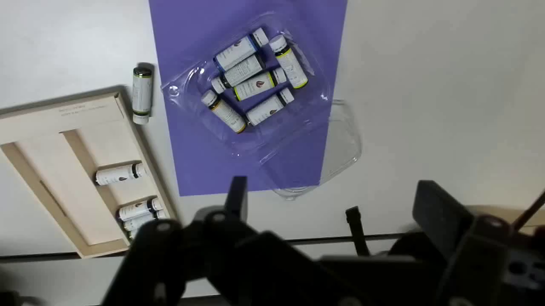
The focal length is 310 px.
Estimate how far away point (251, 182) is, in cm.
56.7
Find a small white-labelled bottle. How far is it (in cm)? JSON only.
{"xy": [264, 82], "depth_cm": 44.2}
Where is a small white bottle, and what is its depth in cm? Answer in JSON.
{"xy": [116, 174], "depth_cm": 49.2}
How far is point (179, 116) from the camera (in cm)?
48.0
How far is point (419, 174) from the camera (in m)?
0.623
